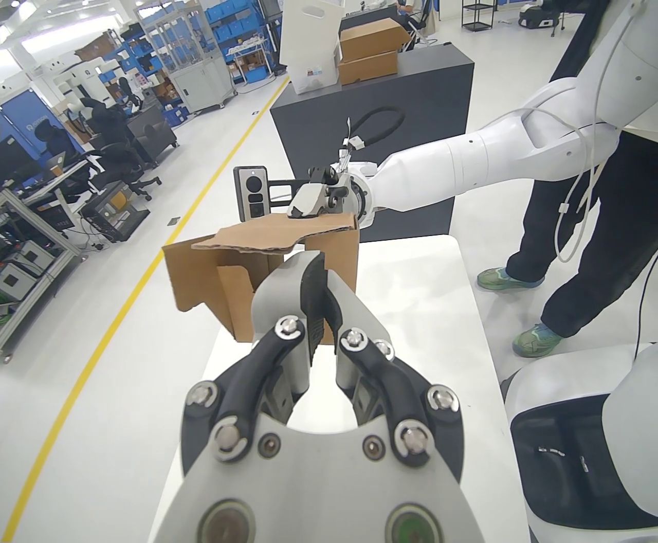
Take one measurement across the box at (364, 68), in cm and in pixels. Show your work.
True size: about 20.9 cm
Edges: (338, 74), (397, 62)
Apparent size = sqrt((397 - 338)^2 + (74 - 62)^2) = 60 px
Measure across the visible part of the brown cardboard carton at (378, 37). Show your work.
True size: about 22.1 cm
Edges: (340, 46), (406, 31)
Apparent size = sqrt((406 - 340)^2 + (46 - 31)^2) = 68 px
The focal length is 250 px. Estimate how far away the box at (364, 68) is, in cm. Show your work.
Depth = focal length * true size / apparent size = 250 * 20.9 / 60 = 87.1 cm
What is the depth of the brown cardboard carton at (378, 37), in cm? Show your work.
Depth = focal length * true size / apparent size = 250 * 22.1 / 68 = 81.2 cm
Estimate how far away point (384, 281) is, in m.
0.584
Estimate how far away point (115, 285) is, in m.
2.013
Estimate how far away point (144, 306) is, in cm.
175.1
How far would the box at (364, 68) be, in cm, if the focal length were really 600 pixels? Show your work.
Depth = focal length * true size / apparent size = 600 * 20.9 / 60 = 209.0 cm
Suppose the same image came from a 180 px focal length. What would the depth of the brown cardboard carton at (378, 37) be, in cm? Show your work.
Depth = focal length * true size / apparent size = 180 * 22.1 / 68 = 58.5 cm
